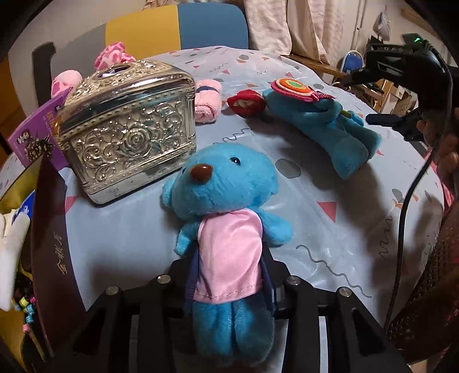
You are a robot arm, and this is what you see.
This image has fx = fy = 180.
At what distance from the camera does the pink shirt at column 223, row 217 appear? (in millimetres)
100
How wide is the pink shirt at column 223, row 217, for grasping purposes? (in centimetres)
3.4
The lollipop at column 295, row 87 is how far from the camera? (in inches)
6.9
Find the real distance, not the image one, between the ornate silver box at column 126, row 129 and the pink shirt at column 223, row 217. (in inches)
3.7
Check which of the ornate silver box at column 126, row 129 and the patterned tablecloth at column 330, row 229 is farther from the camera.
patterned tablecloth
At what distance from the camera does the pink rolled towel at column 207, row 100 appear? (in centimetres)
21.0
